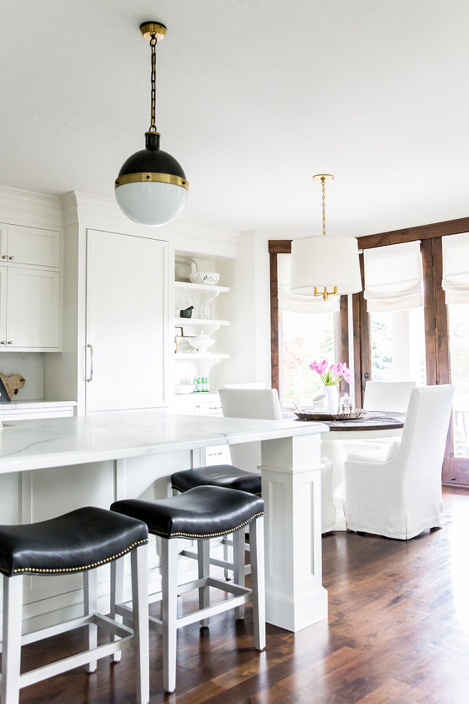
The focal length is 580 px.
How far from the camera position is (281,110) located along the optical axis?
3258mm

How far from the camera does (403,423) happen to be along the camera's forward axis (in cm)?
370

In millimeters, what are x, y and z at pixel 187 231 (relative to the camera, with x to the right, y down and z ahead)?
(-448, -1160, 5613)

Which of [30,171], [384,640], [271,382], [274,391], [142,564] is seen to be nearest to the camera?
[142,564]

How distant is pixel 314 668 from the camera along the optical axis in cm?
204

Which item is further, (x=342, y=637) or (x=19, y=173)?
(x=19, y=173)

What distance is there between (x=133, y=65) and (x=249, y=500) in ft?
6.80

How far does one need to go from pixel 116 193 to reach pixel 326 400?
8.23 ft

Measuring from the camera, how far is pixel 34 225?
15.2ft

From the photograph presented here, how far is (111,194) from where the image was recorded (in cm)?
467

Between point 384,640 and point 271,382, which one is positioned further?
point 271,382

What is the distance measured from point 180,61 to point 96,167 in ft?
5.02

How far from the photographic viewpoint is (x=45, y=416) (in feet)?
14.4

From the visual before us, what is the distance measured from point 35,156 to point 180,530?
2.97 metres

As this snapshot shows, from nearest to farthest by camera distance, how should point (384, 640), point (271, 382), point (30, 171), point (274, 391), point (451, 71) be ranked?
point (384, 640) → point (451, 71) → point (274, 391) → point (30, 171) → point (271, 382)

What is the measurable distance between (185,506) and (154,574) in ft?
2.55

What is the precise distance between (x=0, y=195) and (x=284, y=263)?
2808 millimetres

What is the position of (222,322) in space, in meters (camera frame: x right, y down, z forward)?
(-0.12, -0.30, 5.95)

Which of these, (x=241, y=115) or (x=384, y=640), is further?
(x=241, y=115)

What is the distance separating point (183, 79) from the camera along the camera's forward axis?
2893mm

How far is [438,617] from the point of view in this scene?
2469mm

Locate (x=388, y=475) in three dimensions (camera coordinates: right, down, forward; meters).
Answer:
(0.97, 0.78, 3.69)

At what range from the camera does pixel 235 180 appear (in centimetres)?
443
